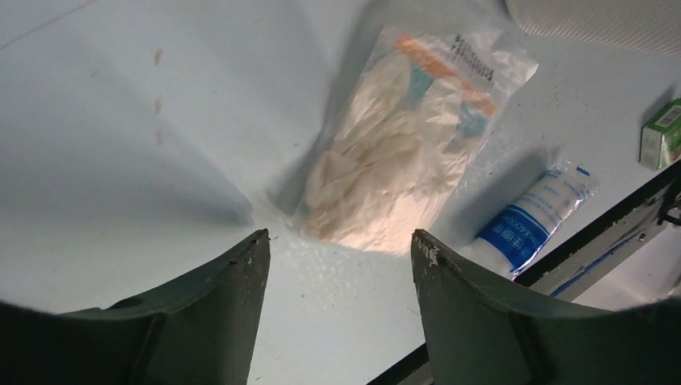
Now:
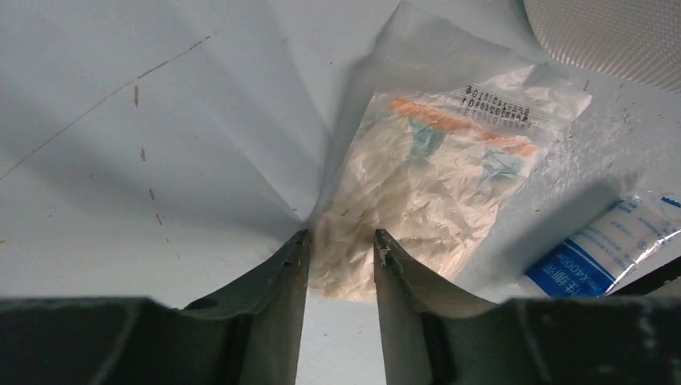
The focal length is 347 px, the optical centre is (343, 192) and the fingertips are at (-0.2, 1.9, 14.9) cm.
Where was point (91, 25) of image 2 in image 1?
out of view
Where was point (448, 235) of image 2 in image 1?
[428, 181]
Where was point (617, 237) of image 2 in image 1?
[549, 198]
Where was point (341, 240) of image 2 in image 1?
[340, 180]
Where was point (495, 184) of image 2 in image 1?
[465, 136]
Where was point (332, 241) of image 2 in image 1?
[331, 181]
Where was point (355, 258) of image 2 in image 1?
[352, 201]
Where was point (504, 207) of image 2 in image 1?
[469, 163]
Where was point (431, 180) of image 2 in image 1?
[419, 123]
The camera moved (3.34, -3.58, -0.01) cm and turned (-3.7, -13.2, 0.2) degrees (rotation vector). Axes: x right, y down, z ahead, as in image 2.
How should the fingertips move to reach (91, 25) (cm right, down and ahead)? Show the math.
Match in image 1: out of view, so can't triangulate
Depth by eye: about 8.9 cm
Right of the camera = (x - centre x) * depth / focal length = (91 - 343) * 8.9 / 347 = -6.5 cm
Down from the camera = (y - centre y) * depth / focal length = (25 - 192) * 8.9 / 347 = -4.3 cm
Offset = (right, down, depth) - fingertips = (-6.5, -4.3, 8.9) - (-0.2, 1.9, 14.9) = (-6.3, -6.2, -6.0) cm
Between the fingers? no
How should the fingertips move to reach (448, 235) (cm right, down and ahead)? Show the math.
Match in image 1: (428, 181)
Lens distortion: small
Corrected for the turn = (428, 181) rotated by (3.7, 13.2, -0.2) degrees = (520, 156)
Disparity in y = 156 - 235 = -79 px
Pixels from centre = 156 - 192 = -36 px
Depth = (focal length * move down - pixels from centre * move ahead) / disparity = (347 * (-3.58) - (-36) * (-0.01)) / (-79) = (-1242.26 - 0.36) / (-79) = -1242.62 / (-79) = 15.7 cm
Right of the camera = (x - centre x) * depth / focal length = (448 - 343) * 15.7 / 347 = 4.8 cm
Down from the camera = (y - centre y) * depth / focal length = (235 - 192) * 15.7 / 347 = 1.9 cm
Offset = (right, down, depth) - fingertips = (4.8, 1.9, 15.7) - (-0.2, 1.9, 14.9) = (5.0, 0.0, 0.8) cm
Between the fingers? maybe
